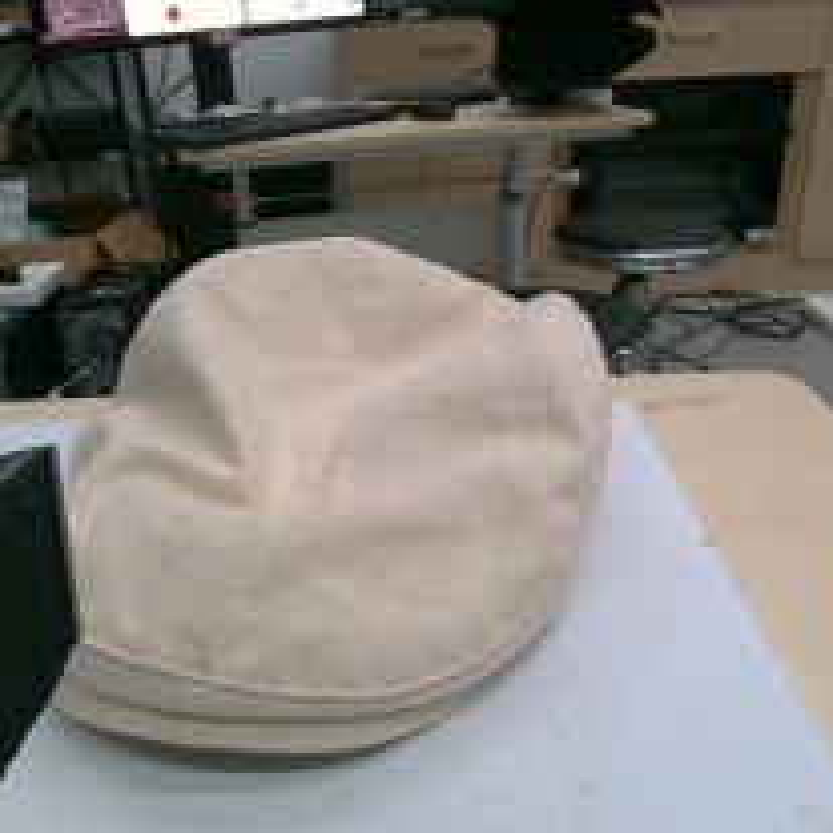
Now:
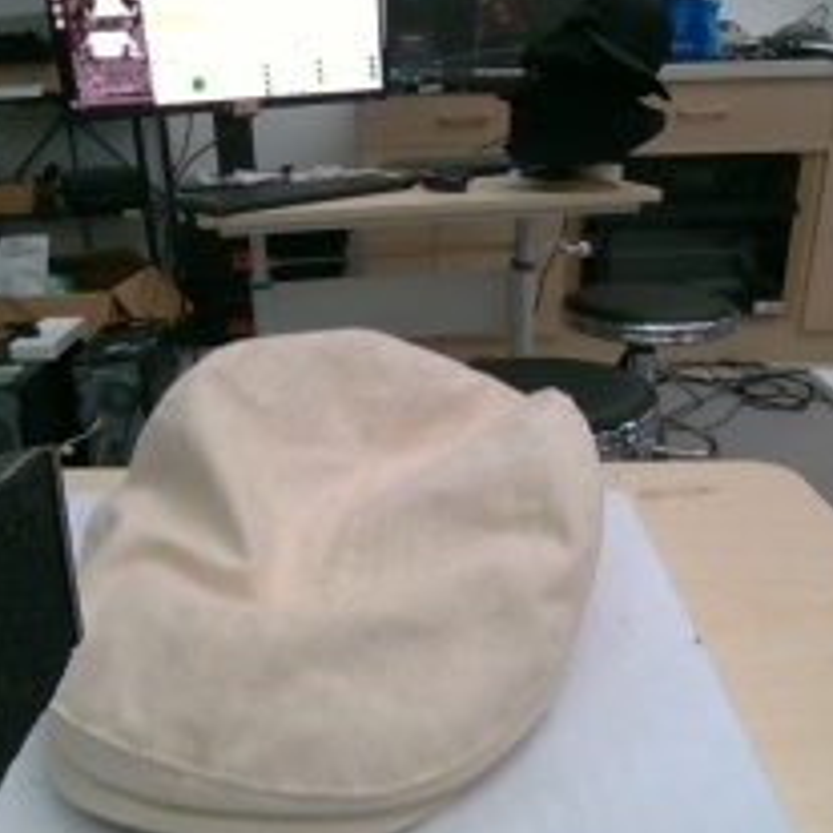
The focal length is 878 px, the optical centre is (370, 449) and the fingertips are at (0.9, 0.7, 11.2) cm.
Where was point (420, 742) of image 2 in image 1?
[429, 643]
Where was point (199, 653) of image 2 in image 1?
[196, 560]
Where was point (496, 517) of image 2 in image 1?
[500, 418]
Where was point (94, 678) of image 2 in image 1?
[88, 589]
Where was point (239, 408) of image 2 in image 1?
[228, 319]
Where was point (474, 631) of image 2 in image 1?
[481, 531]
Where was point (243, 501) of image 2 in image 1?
[236, 411]
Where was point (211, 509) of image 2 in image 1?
[203, 420]
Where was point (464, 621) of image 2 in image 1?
[470, 522]
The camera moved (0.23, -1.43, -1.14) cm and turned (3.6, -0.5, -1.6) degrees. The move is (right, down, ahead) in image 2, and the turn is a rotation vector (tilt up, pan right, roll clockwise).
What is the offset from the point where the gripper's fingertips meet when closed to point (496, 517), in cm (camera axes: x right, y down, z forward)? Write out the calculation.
Match in image 1: (500, 418)
Lens distortion: small
With the camera's turn undone = (500, 418) rotated by (-3.6, 0.5, 1.6) degrees = (508, 477)
Shift in y = 477 - 517 = -40 px
Pixels from centre = 477 - 449 = 28 px
Depth = (focal length * move down - pixels from centre * move ahead) / shift = (878 * (-1.43) - 28 * (-1.14)) / (-40) = (-1255.54 - (-31.92)) / (-40) = -1223.62 / (-40) = 30.6 cm
Right of the camera = (x - centre x) * depth / focal length = (496 - 370) * 30.6 / 878 = 4.4 cm
Down from the camera = (y - centre y) * depth / focal length = (517 - 449) * 30.6 / 878 = 2.4 cm
From the fingertips = (right, down, depth) - fingertips = (4.4, 2.4, 30.6) - (0.9, 0.7, 11.2) = (3.5, 1.7, 19.4) cm
Between the fingers? no
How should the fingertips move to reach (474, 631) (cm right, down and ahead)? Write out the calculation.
Match in image 1: (481, 531)
Lens distortion: small
With the camera's turn undone = (481, 531) rotated by (-3.6, 0.5, 1.6) degrees = (487, 590)
Shift in y = 590 - 631 = -41 px
Pixels from centre = 590 - 449 = 141 px
Depth = (focal length * move down - pixels from centre * move ahead) / shift = (878 * (-1.43) - 141 * (-1.14)) / (-41) = (-1255.54 - (-160.74)) / (-41) = -1094.8 / (-41) = 26.7 cm
Right of the camera = (x - centre x) * depth / focal length = (474 - 370) * 26.7 / 878 = 3.2 cm
Down from the camera = (y - centre y) * depth / focal length = (631 - 449) * 26.7 / 878 = 5.5 cm
From the fingertips = (right, down, depth) - fingertips = (3.2, 5.5, 26.7) - (0.9, 0.7, 11.2) = (2.3, 4.8, 15.5) cm
Between the fingers? no
